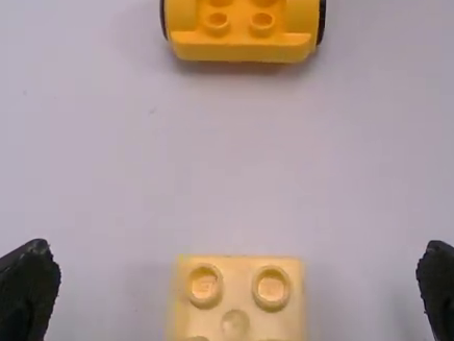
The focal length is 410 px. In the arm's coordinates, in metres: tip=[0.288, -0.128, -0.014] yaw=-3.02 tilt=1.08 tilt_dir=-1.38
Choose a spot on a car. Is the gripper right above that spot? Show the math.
Car: pixel (245, 39)
Where the gripper would land: (239, 271)
Offset right in the picture ≈ 0.003 m
Offset up in the picture ≈ 0.079 m
Picture right, in the arm's axes = (cos(yaw), sin(yaw)) = (cos(-3.02), sin(-3.02)) = (-0.993, -0.121)
Picture up, in the arm's axes = (-sin(yaw), cos(yaw)) = (0.121, -0.993)
Move = offset right * picture right + offset up * picture up = 0.003 * (-0.993, -0.121) + 0.079 * (0.121, -0.993) = (0.007, -0.079) m
New position = tip + move = (0.288, -0.128) + (0.007, -0.079) = (0.295, -0.207) m
Length of the move = sqrt(0.007^2 + (-0.079)^2) = 0.079 m
Lined up (within 0.02 m)? 0.079 >= 0.02, so no
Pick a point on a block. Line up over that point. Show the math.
Block: pixel (241, 320)
Where the gripper would land: (239, 271)
Offset right in the picture ≈ 0.000 m
Offset up in the picture ≈ -0.011 m
Picture right, in the arm's axes = (cos(yaw), sin(yaw)) = (cos(-3.02), sin(-3.02)) = (-0.993, -0.121)
Picture up, in the arm's axes = (-sin(yaw), cos(yaw)) = (0.121, -0.993)
Move = offset right * picture right + offset up * picture up = 0.000 * (-0.993, -0.121) + (-0.011) * (0.121, -0.993) = (-0.001, 0.011) m
New position = tip + move = (0.288, -0.128) + (-0.001, 0.011) = (0.287, -0.117) m
Length of the move = sqrt((-0.001)^2 + 0.011^2) = 0.011 m
Lined up already (within 0.02 m)? 0.011 < 0.02, so yes
